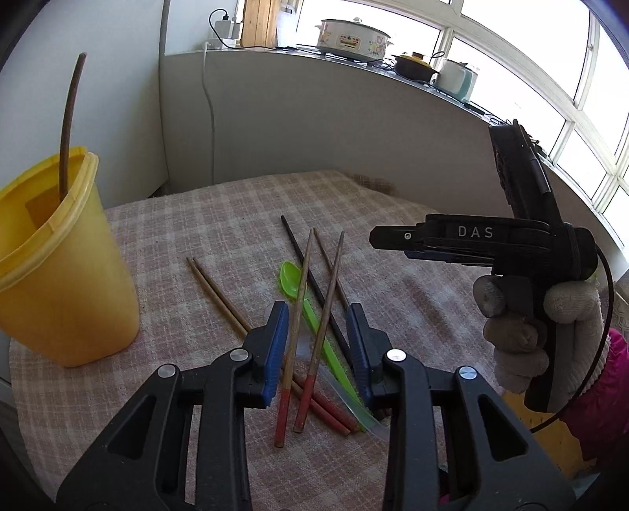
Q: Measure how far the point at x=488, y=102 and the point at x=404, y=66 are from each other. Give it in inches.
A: 21.7 inches
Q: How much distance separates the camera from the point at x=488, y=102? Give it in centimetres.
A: 81.5 centimetres
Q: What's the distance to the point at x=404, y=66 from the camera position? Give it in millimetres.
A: 672 millimetres
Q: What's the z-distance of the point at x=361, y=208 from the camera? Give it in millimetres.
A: 348 millimetres
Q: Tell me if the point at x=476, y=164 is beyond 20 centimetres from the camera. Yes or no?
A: yes
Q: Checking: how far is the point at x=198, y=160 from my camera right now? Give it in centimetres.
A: 46.7 centimetres
